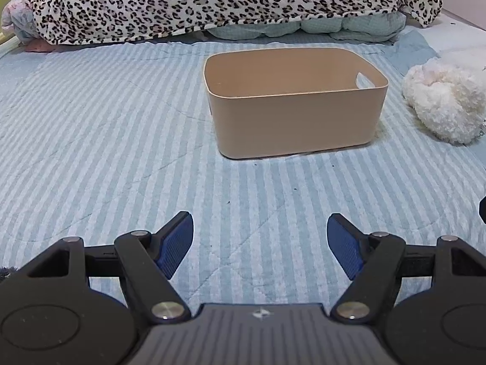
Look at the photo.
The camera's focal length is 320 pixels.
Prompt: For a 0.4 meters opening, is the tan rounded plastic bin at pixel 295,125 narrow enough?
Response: yes

